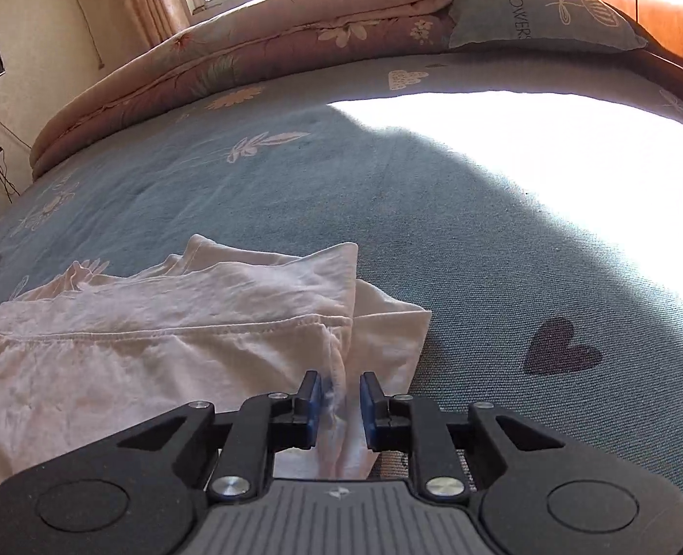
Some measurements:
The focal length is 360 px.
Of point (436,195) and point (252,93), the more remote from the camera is point (252,93).
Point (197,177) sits 40.1 cm from the camera.
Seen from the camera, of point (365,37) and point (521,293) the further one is point (365,37).
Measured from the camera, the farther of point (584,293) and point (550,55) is point (550,55).
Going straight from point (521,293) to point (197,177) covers 37.2 cm.
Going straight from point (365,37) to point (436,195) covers 61.8 cm.
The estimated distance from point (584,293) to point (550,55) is 59.5 cm.
